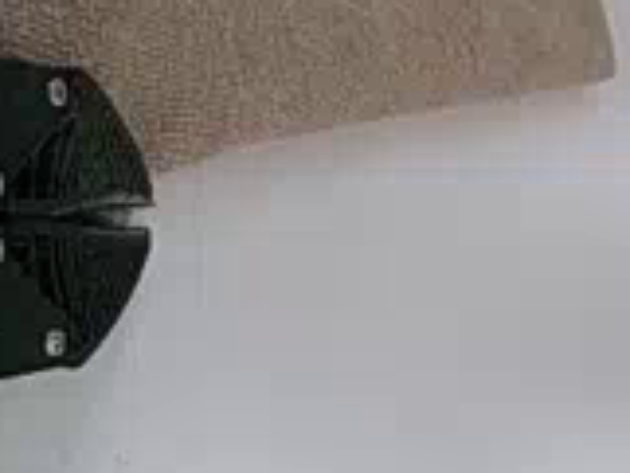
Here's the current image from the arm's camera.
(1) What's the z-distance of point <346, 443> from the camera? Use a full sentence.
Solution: The distance between the camera and point <346, 443> comes out to 10.3 inches.
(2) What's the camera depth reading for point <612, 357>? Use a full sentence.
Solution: The estimated depth of point <612, 357> from the camera is 15.9 inches.
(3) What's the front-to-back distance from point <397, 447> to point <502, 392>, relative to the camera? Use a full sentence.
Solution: Along the depth axis, point <502, 392> lies beyond point <397, 447> by 2.0 inches.
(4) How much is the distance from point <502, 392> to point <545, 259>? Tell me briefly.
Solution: The distance separating point <502, 392> and point <545, 259> is roughly 2.8 inches.
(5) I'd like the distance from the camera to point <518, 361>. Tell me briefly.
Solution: Point <518, 361> is at a depth of 13.4 inches.
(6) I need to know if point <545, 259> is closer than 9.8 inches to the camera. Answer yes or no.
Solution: No
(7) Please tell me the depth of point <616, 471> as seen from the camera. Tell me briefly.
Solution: The image puts point <616, 471> at a depth of 15.3 inches.
